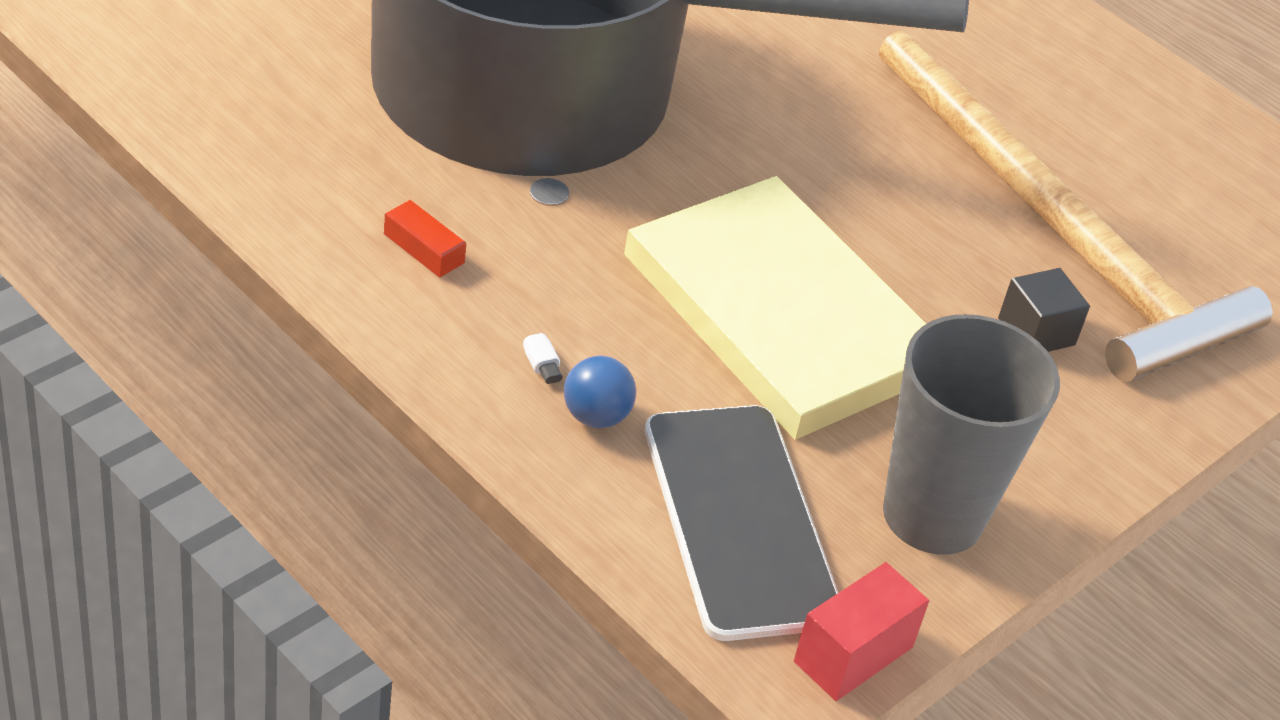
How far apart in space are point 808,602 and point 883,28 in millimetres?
525

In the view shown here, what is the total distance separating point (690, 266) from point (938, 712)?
1.030m

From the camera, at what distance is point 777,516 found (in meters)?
1.146

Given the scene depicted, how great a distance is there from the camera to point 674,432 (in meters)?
1.180

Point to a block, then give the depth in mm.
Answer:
(860, 631), 1057 mm

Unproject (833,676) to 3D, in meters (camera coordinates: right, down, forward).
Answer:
(0.096, 0.157, 1.066)

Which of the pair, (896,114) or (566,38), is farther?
(896,114)

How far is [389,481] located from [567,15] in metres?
0.942

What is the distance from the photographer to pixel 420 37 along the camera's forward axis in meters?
1.280

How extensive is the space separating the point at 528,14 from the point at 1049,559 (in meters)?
0.530

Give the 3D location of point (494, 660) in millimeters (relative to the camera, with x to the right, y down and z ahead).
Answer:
(-145, 299, 2139)

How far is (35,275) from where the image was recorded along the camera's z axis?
2436mm

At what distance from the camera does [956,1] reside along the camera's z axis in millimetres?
1266

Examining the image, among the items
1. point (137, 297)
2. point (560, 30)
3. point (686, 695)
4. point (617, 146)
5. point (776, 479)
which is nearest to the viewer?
point (686, 695)

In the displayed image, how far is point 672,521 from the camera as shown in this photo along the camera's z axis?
1.140 meters

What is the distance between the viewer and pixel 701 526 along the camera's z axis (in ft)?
3.721

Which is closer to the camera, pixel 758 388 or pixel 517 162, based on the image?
pixel 758 388

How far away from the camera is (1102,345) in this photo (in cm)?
128.5
